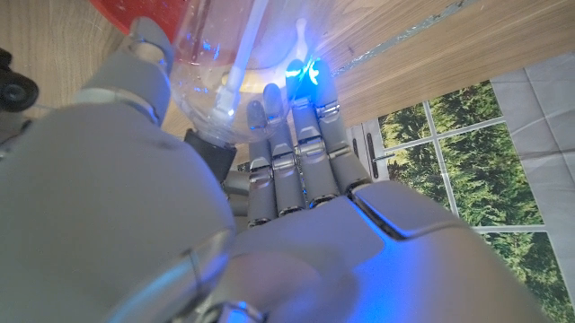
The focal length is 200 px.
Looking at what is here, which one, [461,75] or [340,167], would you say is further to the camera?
[461,75]

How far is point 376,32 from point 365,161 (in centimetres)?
35.2

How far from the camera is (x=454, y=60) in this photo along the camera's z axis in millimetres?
368

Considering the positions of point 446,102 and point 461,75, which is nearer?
point 461,75

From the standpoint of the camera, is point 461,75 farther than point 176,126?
No

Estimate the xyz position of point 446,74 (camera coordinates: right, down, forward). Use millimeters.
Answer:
(328, -170, 403)

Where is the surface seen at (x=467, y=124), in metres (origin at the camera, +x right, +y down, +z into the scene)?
(0.412, -0.086, 0.448)

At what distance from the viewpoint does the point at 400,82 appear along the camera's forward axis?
0.426 metres

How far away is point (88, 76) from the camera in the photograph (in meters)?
0.355

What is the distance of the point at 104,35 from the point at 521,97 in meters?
0.731

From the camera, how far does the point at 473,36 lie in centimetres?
31.7

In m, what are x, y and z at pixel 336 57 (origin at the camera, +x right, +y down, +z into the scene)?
(0.092, -0.171, 0.345)

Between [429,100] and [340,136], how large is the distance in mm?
526

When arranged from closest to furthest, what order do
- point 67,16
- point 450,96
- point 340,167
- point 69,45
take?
point 340,167 < point 67,16 < point 69,45 < point 450,96

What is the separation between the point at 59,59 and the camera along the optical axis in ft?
1.039

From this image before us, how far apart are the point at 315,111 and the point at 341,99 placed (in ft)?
1.273

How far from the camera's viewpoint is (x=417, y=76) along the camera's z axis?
407 mm

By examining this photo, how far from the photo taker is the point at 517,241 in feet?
1.231

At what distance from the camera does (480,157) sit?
0.426 metres

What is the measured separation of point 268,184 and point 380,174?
518mm

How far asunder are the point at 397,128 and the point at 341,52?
0.307 meters

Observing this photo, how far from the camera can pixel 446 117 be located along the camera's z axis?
47.4 centimetres

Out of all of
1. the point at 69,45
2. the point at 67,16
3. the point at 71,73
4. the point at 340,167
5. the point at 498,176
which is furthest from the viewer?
the point at 498,176
